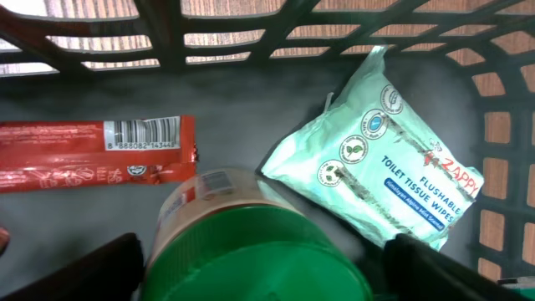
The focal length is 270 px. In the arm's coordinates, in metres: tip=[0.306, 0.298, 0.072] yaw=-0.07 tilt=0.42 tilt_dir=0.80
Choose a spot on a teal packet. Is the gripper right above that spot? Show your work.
Teal packet: pixel (366, 161)
Spot straight below the gripper: (265, 247)
Error right in the image ≈ 0.058 m
Error up in the image ≈ 0.024 m
Image right, in the arm's axes = (cos(yaw), sin(yaw)) = (cos(-0.07), sin(-0.07)) = (0.998, -0.070)
Image up, in the arm's axes = (-sin(yaw), cos(yaw)) = (0.070, 0.998)
Move = error right × image right + error up × image up = 0.058 × (0.998, -0.070) + 0.024 × (0.070, 0.998) = (0.060, 0.020) m
Goal = tip + move = (0.306, 0.298) + (0.060, 0.020) = (0.366, 0.318) m
Length of the move = √(0.060² + 0.020²) = 0.063 m
Lined up (within 0.02 m)? 0.063 ≥ 0.02, so no
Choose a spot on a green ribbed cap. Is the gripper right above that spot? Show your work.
Green ribbed cap: pixel (253, 254)
Spot straight below the gripper: (265, 247)
Error right in the image ≈ -0.010 m
Error up in the image ≈ 0.013 m (measured in the arm's xy plane; from this camera angle, the point appears below the landing spot)
Image right, in the arm's axes = (cos(yaw), sin(yaw)) = (cos(-0.07), sin(-0.07)) = (0.998, -0.070)
Image up, in the arm's axes = (-sin(yaw), cos(yaw)) = (0.070, 0.998)
Move = error right × image right + error up × image up = -0.010 × (0.998, -0.070) + 0.013 × (0.070, 0.998) = (-0.009, 0.014) m
Goal = tip + move = (0.306, 0.298) + (-0.009, 0.014) = (0.297, 0.312) m
Length of the move = √((-0.009)² + 0.014²) = 0.017 m
Lined up (within 0.02 m)? 0.017 < 0.02, so yes
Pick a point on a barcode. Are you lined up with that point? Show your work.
Barcode: pixel (151, 134)
Spot straight below the gripper: (265, 247)
Error right in the image ≈ -0.041 m
Error up in the image ≈ 0.037 m
Image right, in the arm's axes = (cos(yaw), sin(yaw)) = (cos(-0.07), sin(-0.07)) = (0.998, -0.070)
Image up, in the arm's axes = (-sin(yaw), cos(yaw)) = (0.070, 0.998)
Move = error right × image right + error up × image up = -0.041 × (0.998, -0.070) + 0.037 × (0.070, 0.998) = (-0.038, 0.040) m
Goal = tip + move = (0.306, 0.298) + (-0.038, 0.040) = (0.268, 0.338) m
Length of the move = √((-0.038)² + 0.040²) = 0.055 m
Lined up (within 0.02 m)? 0.055 ≥ 0.02, so no
